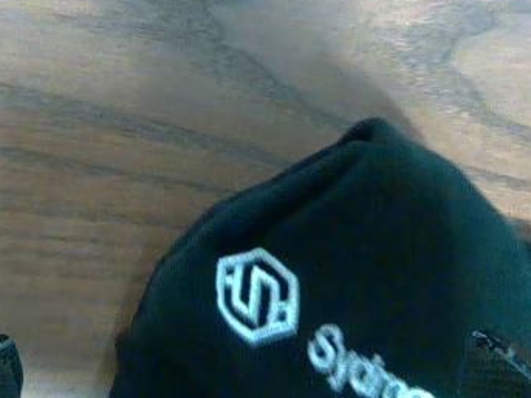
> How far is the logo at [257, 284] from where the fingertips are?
3.3 centimeters
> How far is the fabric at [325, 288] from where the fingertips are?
4.1 centimeters
